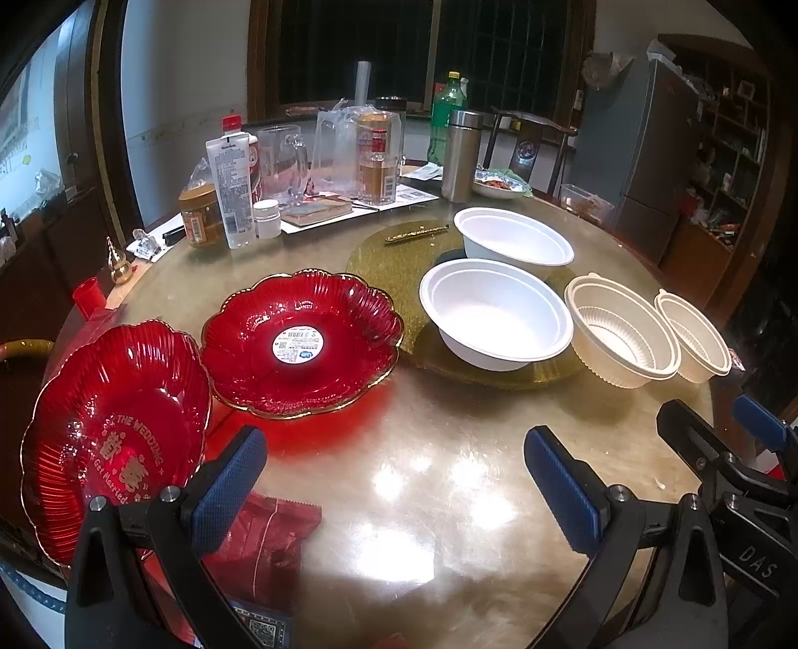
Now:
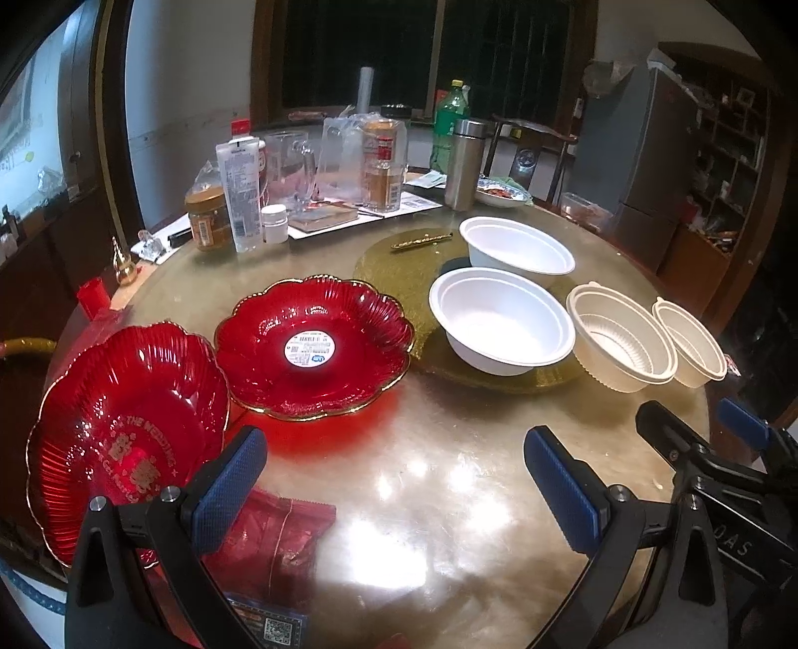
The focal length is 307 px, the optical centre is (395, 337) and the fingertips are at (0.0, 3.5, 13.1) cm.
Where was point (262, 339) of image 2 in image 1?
[251, 335]
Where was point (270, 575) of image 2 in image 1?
[254, 577]
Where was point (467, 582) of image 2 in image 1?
[461, 585]
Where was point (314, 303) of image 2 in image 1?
[303, 298]
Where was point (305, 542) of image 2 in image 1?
[289, 544]
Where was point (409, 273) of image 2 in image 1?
[403, 266]
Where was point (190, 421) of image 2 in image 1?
[177, 420]
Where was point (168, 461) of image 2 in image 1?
[156, 460]
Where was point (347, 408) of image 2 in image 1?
[333, 405]
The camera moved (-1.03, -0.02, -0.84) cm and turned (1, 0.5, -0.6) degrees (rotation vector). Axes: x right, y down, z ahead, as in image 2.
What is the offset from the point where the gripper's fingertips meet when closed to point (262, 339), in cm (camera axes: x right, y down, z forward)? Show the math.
Same point in image 1: (251, 335)
Lens distortion: too large to triangulate
Depth by eye: about 24.4 cm
Right of the camera: about -11.3 cm
Down from the camera: about 0.1 cm
Offset = (right, down, depth) - fingertips = (-11.3, 0.1, 24.4) - (0.0, 3.5, 13.1) = (-11.3, -3.4, 11.3) cm
Between the fingers? no
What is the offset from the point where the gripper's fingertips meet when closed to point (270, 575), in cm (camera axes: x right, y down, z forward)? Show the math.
Same point in image 1: (254, 577)
Lens distortion: too large to triangulate
Depth by eye: about 13.1 cm
Right of the camera: about -7.5 cm
Down from the camera: about 14.2 cm
Offset = (right, down, depth) - fingertips = (-7.5, 14.2, 13.1) - (0.0, 3.5, 13.1) = (-7.5, 10.7, 0.0) cm
Between the fingers? no
